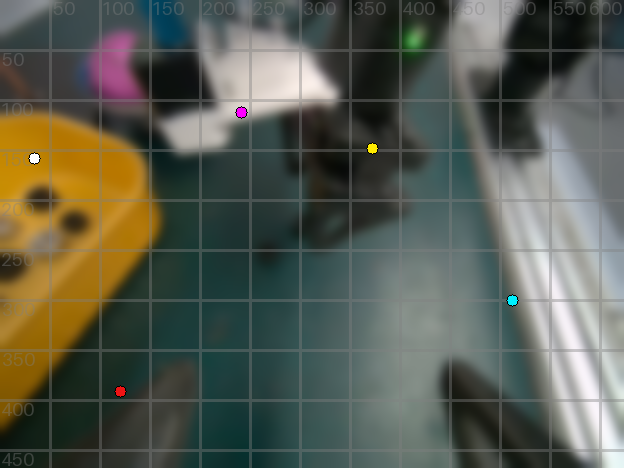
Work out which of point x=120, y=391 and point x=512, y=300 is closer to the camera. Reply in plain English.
Point x=120, y=391 is in front.
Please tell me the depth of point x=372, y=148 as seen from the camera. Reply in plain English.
131 mm.
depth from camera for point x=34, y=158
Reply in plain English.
The depth is 249 mm.
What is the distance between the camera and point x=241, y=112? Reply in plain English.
The camera is 127 mm from point x=241, y=112.
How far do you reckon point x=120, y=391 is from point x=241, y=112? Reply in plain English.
I get 197 mm.
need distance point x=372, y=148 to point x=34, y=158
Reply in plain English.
Around 314 mm, point to point.
